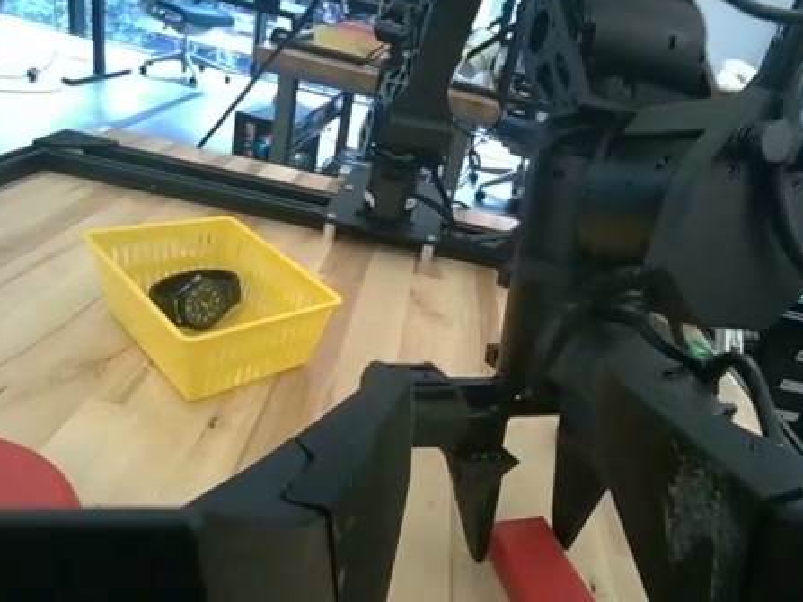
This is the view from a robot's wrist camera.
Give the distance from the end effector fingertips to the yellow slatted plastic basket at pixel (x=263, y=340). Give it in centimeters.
~28.7 cm
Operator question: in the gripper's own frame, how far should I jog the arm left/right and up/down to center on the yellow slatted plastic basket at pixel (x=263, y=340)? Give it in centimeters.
left 13.2 cm and down 10.2 cm
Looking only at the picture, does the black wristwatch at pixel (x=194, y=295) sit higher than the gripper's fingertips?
yes
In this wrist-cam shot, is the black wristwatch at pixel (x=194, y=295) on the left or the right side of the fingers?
left
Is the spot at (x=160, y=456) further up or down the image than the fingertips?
down
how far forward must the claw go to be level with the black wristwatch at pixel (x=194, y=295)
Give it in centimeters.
~28.7 cm
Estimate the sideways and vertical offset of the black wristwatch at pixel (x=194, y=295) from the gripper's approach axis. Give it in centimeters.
left 19.7 cm and down 9.3 cm
